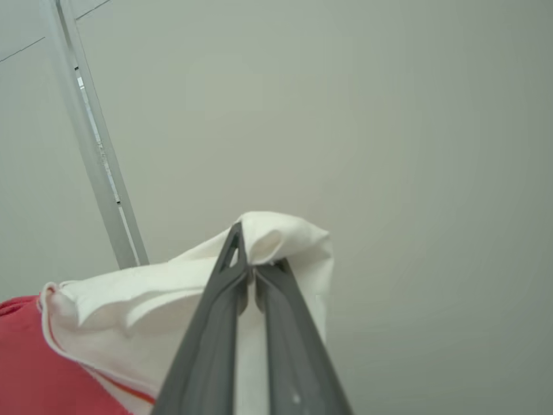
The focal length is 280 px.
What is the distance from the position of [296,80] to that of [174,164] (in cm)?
29.0

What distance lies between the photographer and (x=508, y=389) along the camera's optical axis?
1.792 ft

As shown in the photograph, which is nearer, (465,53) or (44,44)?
(465,53)

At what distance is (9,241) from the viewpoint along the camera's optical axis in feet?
2.13

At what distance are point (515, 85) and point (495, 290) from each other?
33.3 cm

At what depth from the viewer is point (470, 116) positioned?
479 mm

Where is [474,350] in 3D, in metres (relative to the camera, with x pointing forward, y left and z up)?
(0.544, -0.356, -0.257)

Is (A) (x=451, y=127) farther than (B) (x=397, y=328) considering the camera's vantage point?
No

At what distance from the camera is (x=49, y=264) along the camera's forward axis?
65.4cm

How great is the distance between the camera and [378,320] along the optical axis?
0.56m

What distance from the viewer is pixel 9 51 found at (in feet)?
1.89

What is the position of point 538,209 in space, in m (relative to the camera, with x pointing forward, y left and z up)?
(0.492, -0.418, -0.003)

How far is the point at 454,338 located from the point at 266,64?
60.1 centimetres

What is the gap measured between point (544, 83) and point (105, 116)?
78.6 centimetres

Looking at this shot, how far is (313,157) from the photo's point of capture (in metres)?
0.53

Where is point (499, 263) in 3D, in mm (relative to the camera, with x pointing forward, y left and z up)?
(515, -373, -94)

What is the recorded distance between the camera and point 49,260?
65.2cm

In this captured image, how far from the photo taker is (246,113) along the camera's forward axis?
1.749 ft

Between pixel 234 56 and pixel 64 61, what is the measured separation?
15.53 inches

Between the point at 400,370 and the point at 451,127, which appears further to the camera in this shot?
the point at 400,370

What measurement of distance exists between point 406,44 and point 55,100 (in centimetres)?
72.4
